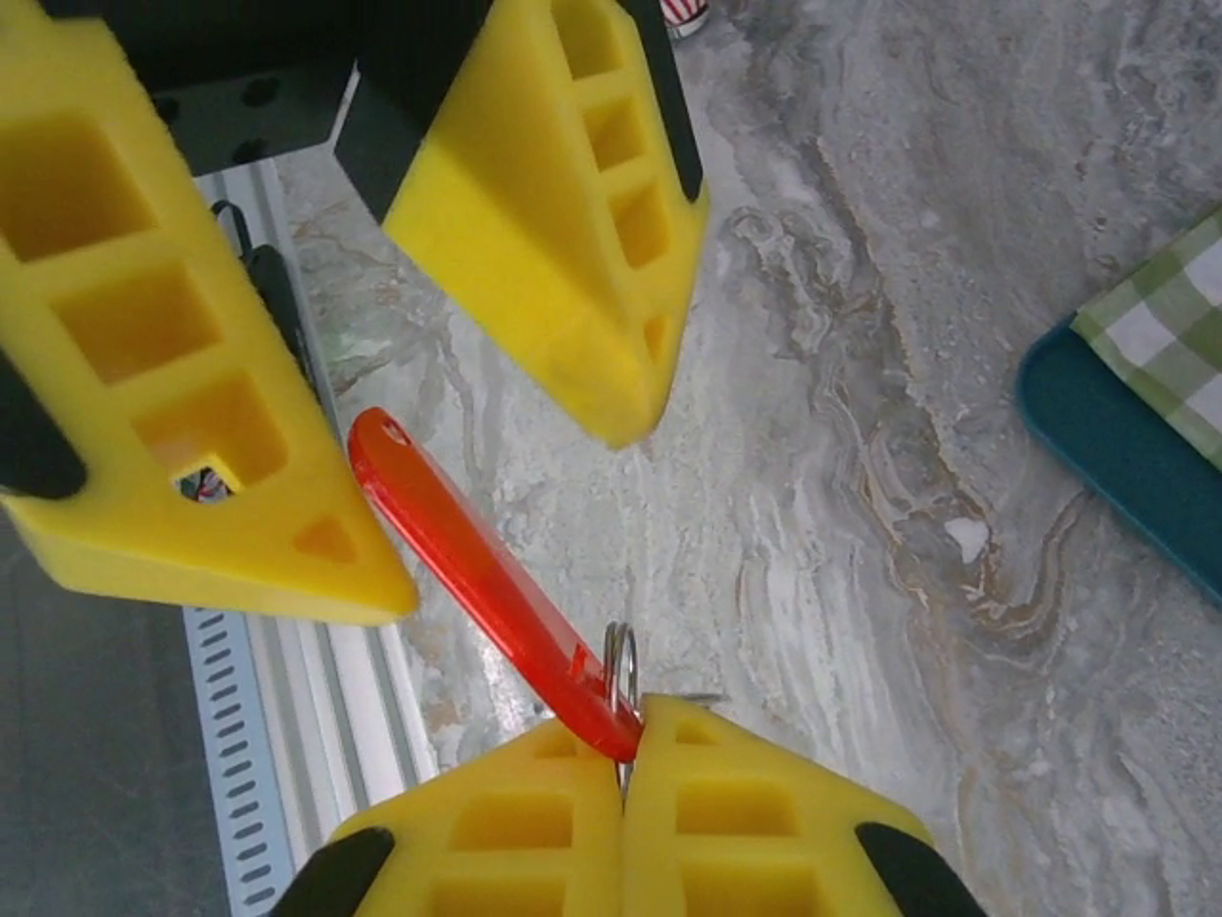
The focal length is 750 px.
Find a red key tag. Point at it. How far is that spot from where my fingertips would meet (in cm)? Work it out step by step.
Where the fingertips would meet: pixel (621, 741), depth ~ 9.3 cm
Red key tag: pixel (401, 478), depth ~ 7.5 cm
Forward = object depth - fingertip depth = 7.5 - 9.3 = -1.8 cm
Right of the fingertips ~ -2.2 cm
Down from the fingertips ~ -3.3 cm
Distance = sqrt(forward**2 + right**2 + down**2) = sqrt((-1.8)**2 + (-2.2)**2 + (-3.3)**2) = 4.4 cm
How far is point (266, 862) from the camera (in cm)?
38.9
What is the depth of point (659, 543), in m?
0.393
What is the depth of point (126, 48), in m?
0.095
